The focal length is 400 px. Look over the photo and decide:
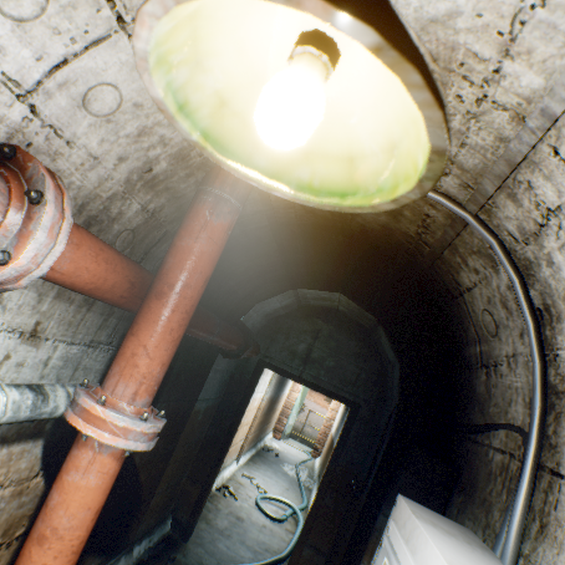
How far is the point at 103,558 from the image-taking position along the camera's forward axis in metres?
2.94

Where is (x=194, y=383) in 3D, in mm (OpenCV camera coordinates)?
(-804, 917, 3494)

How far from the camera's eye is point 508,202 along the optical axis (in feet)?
4.08

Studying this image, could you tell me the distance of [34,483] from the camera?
5.71 ft

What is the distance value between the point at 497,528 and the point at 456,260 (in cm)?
96

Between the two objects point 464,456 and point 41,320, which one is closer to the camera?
point 41,320

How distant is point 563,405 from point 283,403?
12552mm

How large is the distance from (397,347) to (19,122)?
3.21 meters

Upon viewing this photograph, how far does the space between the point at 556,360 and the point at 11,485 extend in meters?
2.09

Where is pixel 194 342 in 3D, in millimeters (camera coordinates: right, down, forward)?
(-709, 482, 3091)

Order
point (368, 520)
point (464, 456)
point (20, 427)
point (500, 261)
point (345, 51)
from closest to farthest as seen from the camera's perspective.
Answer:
point (345, 51)
point (500, 261)
point (20, 427)
point (464, 456)
point (368, 520)

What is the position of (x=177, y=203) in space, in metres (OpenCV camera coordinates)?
(-0.49, -0.36, 1.78)

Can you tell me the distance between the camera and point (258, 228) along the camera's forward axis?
93.8 inches

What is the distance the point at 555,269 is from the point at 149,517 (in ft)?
13.1

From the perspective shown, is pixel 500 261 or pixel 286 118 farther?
pixel 500 261

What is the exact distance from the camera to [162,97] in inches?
26.3

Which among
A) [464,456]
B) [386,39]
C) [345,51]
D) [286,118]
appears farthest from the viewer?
[464,456]

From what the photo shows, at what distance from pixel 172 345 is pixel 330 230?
4.11ft

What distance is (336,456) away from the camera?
172 inches

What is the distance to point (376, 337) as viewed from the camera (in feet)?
14.0

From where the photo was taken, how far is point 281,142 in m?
0.62

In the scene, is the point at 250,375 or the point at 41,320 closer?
the point at 41,320

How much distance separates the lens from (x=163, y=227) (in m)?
1.84
